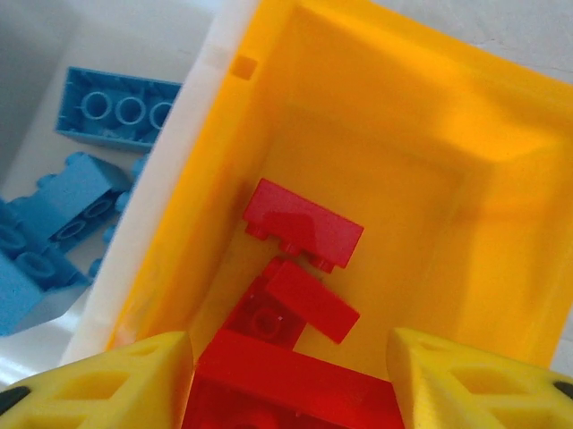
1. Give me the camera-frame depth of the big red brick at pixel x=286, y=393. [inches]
Maybe 3.2 inches.
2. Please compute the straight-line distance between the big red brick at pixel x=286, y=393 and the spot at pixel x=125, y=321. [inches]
Somewhere around 2.0 inches.
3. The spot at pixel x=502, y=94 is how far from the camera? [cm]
Looks like 10.8 centimetres.
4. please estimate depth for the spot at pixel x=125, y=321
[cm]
Approximately 10.0 centimetres.
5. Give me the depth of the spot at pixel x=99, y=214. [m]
Roughly 0.167 metres.
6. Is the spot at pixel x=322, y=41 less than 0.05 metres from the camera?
No
